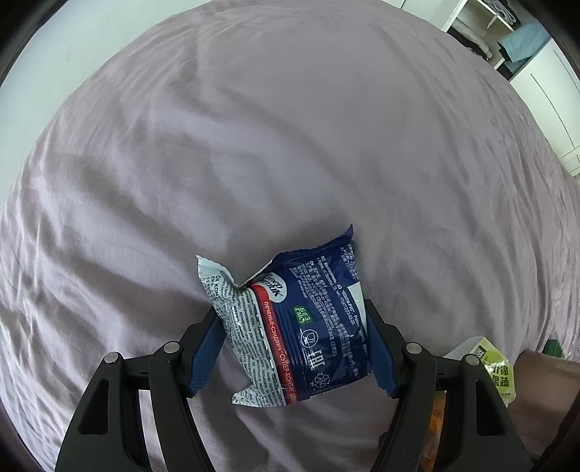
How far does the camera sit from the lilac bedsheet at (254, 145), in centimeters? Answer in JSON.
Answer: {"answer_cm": 11.9}
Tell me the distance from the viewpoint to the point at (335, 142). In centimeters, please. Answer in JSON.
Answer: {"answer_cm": 12.8}
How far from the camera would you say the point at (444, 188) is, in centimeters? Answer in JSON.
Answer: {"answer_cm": 13.7}
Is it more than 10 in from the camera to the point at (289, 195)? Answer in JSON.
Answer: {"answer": false}
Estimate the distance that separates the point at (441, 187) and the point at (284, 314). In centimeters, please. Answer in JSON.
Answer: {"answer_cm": 14.2}
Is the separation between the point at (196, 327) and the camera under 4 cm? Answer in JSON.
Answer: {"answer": false}
